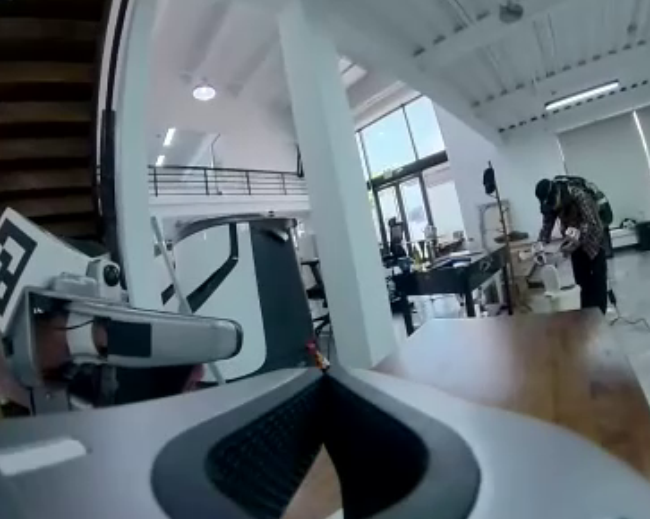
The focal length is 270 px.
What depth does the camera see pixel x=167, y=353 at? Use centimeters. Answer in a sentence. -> The estimated depth of pixel x=167, y=353 from the camera is 13.7 centimeters.
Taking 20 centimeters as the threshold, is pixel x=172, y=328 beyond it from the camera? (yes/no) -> No
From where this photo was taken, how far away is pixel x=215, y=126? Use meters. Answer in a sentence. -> From where the picture was taken, pixel x=215, y=126 is about 6.276 meters away.
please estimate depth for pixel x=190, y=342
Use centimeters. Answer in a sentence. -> The z-distance from the camera to pixel x=190, y=342 is 14.4 centimeters.
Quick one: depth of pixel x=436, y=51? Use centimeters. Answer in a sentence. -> Seen from the camera, pixel x=436, y=51 lies at a depth of 209.9 centimeters.
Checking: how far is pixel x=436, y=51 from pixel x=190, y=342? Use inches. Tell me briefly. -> Straight-line distance, pixel x=436, y=51 to pixel x=190, y=342: 121.6 inches.
